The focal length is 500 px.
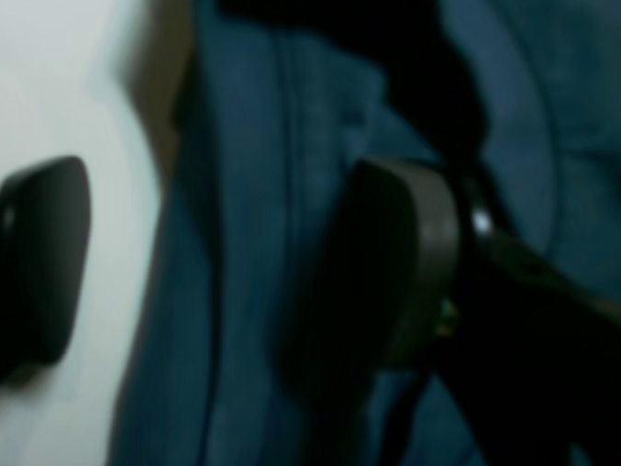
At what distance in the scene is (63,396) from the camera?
11.1 cm

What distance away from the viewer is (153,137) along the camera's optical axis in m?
0.114

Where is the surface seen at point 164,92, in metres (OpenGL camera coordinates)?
(-0.035, 0.034, -0.115)

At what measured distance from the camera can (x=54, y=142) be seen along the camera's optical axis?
101mm

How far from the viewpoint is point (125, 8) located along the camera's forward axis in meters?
0.106

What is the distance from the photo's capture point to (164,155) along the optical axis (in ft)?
0.380

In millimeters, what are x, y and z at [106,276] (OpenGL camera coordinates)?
(-48, -10, -110)

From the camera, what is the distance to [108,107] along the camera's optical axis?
0.353ft

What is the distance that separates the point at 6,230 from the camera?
0.221 ft

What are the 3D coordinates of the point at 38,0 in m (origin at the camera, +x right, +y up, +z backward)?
(-0.057, 0.049, -0.096)

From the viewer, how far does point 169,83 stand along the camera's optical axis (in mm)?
115

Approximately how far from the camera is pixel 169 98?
115 millimetres
